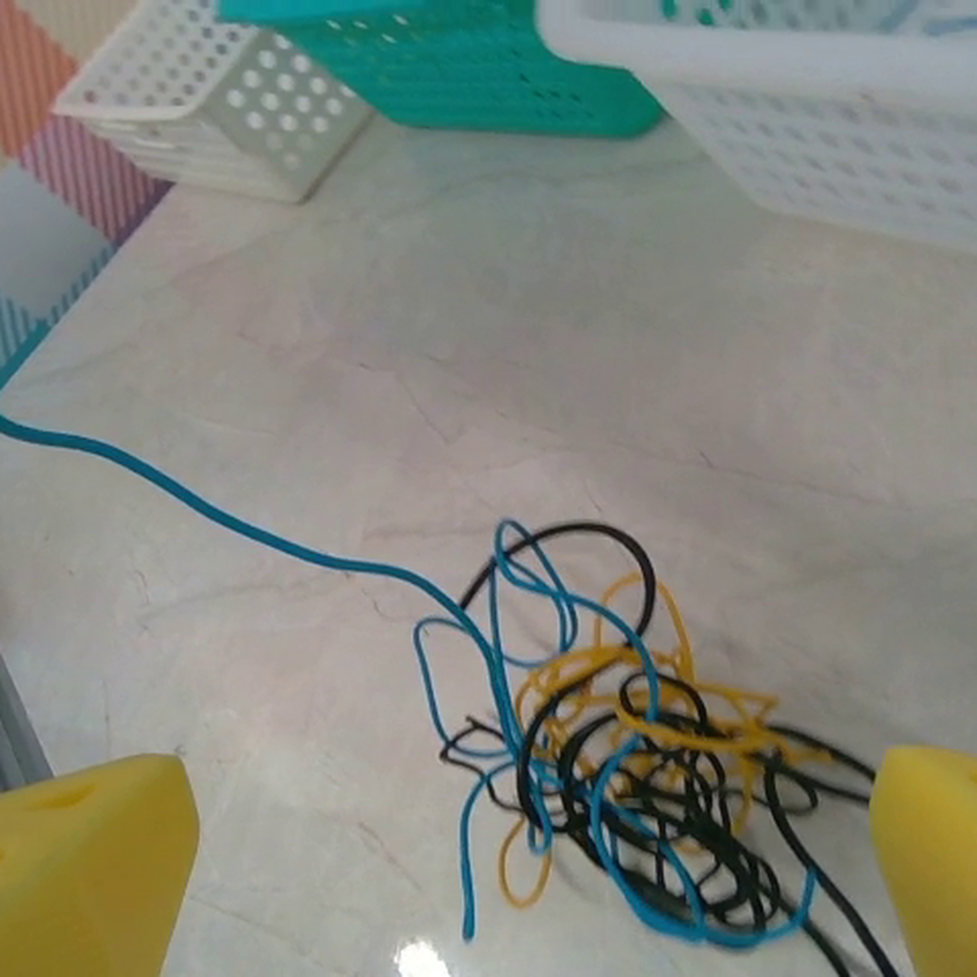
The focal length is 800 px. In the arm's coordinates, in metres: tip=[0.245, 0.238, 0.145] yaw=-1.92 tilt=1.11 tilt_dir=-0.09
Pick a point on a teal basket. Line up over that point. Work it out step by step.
Teal basket: pixel (438, 62)
Spot straight below the gripper: (780, 906)
Error right in the image: about -0.077 m
Error up in the image: about 0.338 m
Image right, in the arm's axes = (cos(yaw), sin(yaw)) = (cos(-1.92), sin(-1.92)) = (-0.342, -0.940)
Image up, in the arm's axes = (-sin(yaw), cos(yaw)) = (0.940, -0.342)
Move = error right * image right + error up * image up = -0.077 * (-0.342, -0.940) + 0.338 * (0.940, -0.342) = (0.344, -0.043) m
Target = tip + move = (0.245, 0.238) + (0.344, -0.043) = (0.589, 0.195) m
Distance to move = sqrt(0.344^2 + (-0.043)^2) = 0.347 m
Lined up already (within 0.02 m)? 0.347 >= 0.02, so no
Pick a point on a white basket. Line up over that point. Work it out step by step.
White basket: pixel (212, 102)
Spot straight below the gripper: (780, 906)
Error right in the image: about -0.212 m
Error up in the image: about 0.386 m
Image right, in the arm's axes = (cos(yaw), sin(yaw)) = (cos(-1.92), sin(-1.92)) = (-0.342, -0.940)
Image up, in the arm's axes = (-sin(yaw), cos(yaw)) = (0.940, -0.342)
Move = error right * image right + error up * image up = -0.212 * (-0.342, -0.940) + 0.386 * (0.940, -0.342) = (0.435, 0.067) m
Target = tip + move = (0.245, 0.238) + (0.435, 0.067) = (0.680, 0.305) m
Distance to move = sqrt(0.435^2 + 0.067^2) = 0.440 m
Lined up already (within 0.02 m)? 0.440 >= 0.02, so no
